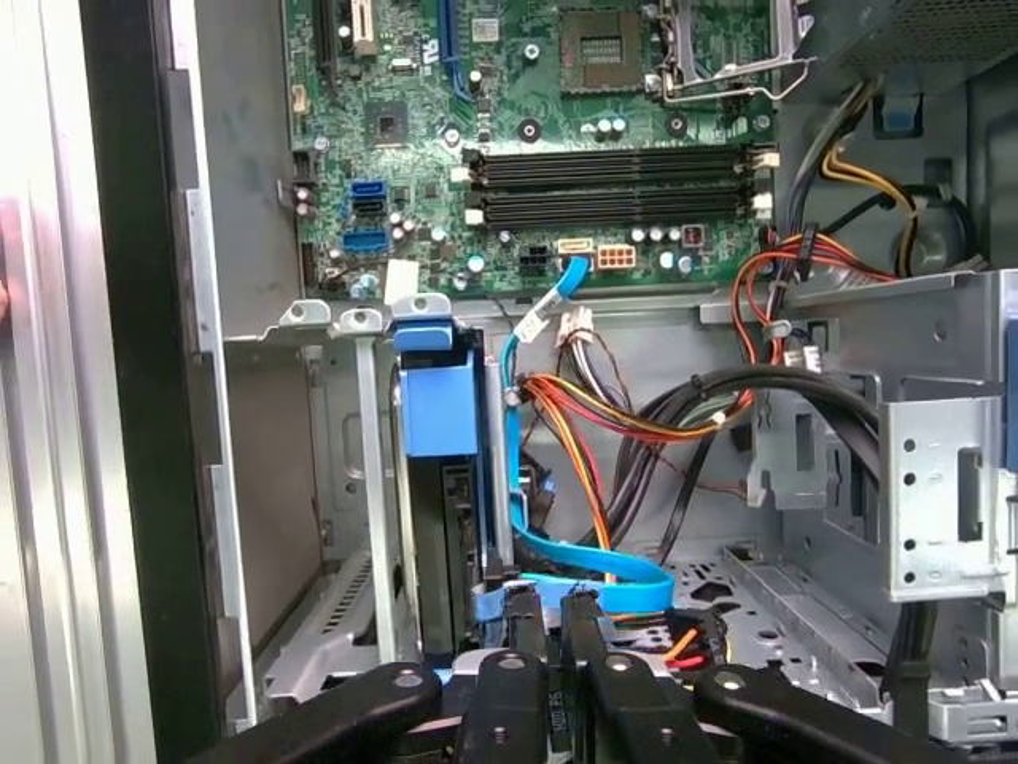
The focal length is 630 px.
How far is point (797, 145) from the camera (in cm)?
33.2
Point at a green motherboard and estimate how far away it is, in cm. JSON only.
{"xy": [482, 142], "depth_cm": 32.1}
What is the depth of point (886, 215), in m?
0.335
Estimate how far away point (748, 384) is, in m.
0.274
